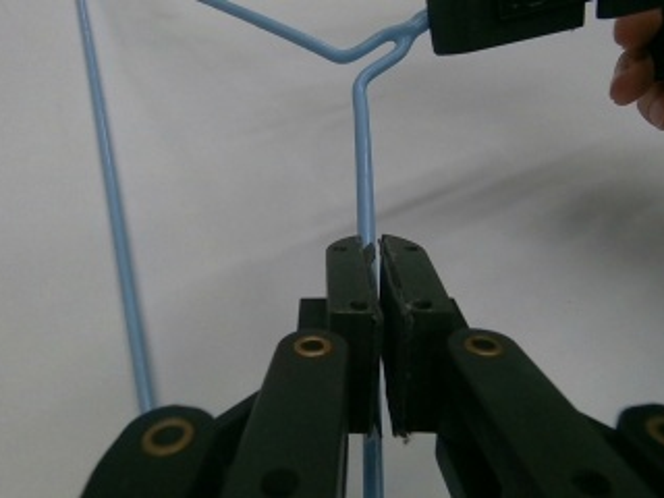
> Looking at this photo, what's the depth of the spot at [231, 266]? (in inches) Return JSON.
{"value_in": 6.3}
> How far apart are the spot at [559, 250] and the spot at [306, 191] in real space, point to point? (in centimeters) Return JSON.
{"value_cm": 10.7}
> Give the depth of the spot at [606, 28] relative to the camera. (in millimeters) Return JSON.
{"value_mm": 306}
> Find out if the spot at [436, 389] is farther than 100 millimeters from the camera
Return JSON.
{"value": false}
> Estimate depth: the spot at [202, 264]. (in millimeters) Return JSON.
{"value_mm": 159}
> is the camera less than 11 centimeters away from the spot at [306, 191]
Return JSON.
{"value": false}
